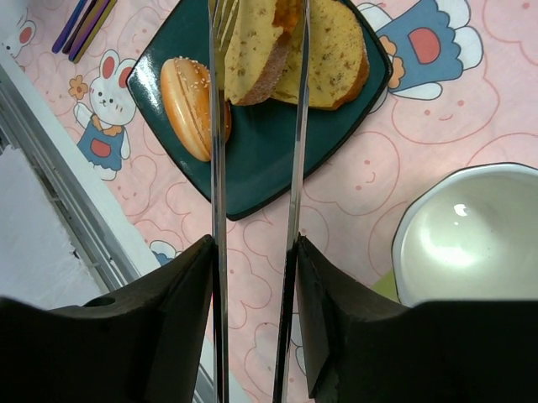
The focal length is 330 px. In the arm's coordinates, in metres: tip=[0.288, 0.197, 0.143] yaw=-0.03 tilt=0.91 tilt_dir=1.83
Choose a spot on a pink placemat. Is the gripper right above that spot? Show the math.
Pink placemat: at (456, 109)
Where the gripper would land: (315, 222)
Offset right in the image ≈ 0.101 m
Offset up in the image ≈ 0.082 m
Image right, in the arm's axes = (cos(yaw), sin(yaw)) = (cos(-0.03), sin(-0.03)) = (1.000, -0.030)
Image up, in the arm's axes = (-sin(yaw), cos(yaw)) = (0.030, 1.000)
Move = offset right × image right + offset up × image up = 0.101 × (1.000, -0.030) + 0.082 × (0.030, 1.000) = (0.103, 0.079) m
Goal = tip + move = (0.288, 0.197) + (0.103, 0.079) = (0.391, 0.276) m
Distance to move = √(0.103² + 0.079²) = 0.130 m
Lined up (within 0.02 m)? 0.130 ≥ 0.02, so no
